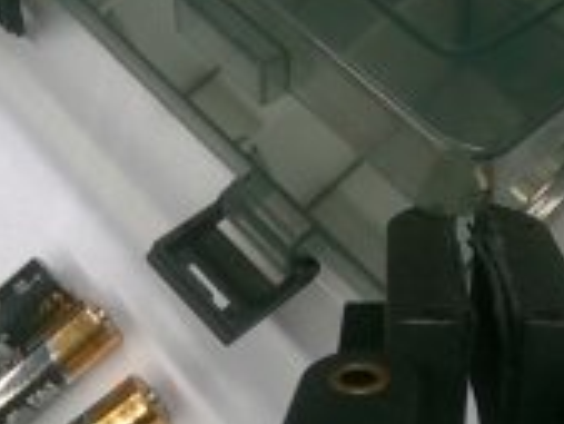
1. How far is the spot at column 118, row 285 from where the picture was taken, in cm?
Around 18.8 centimeters.
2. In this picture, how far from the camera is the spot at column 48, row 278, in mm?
178 millimeters from the camera.
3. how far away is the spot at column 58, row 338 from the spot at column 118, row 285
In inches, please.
They're about 0.8 inches apart.
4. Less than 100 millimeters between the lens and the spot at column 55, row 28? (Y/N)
N
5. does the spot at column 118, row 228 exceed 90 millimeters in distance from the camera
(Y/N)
Y
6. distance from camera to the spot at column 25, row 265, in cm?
That's 18.1 centimeters.
